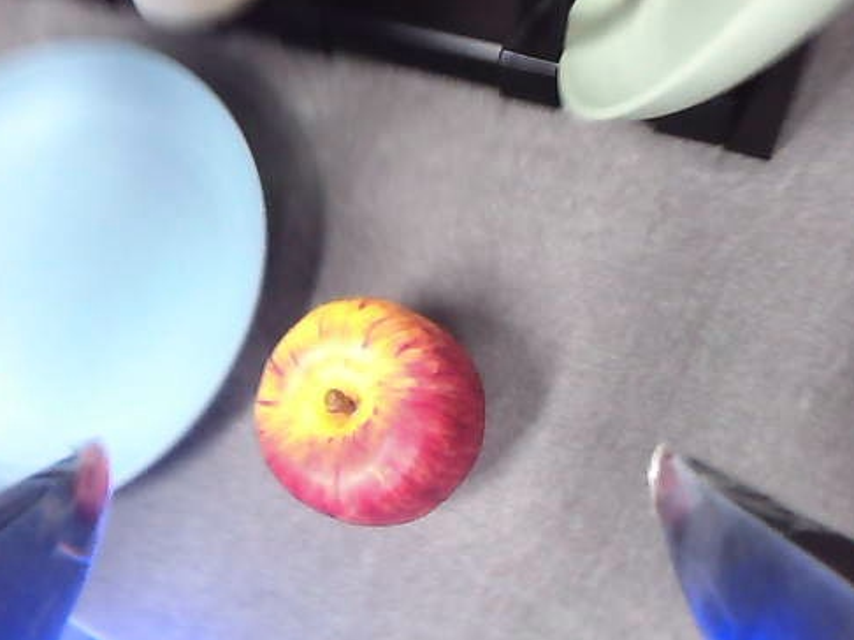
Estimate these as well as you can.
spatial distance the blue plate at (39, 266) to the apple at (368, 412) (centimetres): 19
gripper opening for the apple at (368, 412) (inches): 3
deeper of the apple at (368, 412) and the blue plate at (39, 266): blue plate
